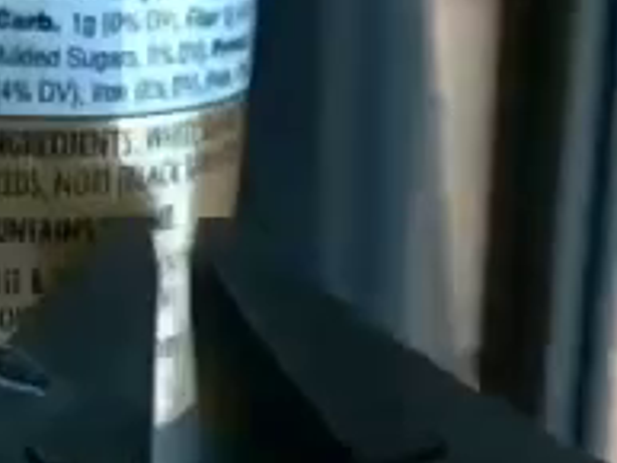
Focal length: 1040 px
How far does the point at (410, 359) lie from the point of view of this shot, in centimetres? It's about 8 cm away.
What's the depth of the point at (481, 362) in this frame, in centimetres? The point at (481, 362) sits about 24 cm away.
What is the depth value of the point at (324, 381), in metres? The depth is 0.07 m.
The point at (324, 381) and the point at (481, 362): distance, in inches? 7 in or so.
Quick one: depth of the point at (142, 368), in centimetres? Roughly 7 cm.
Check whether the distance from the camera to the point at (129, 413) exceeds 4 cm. yes
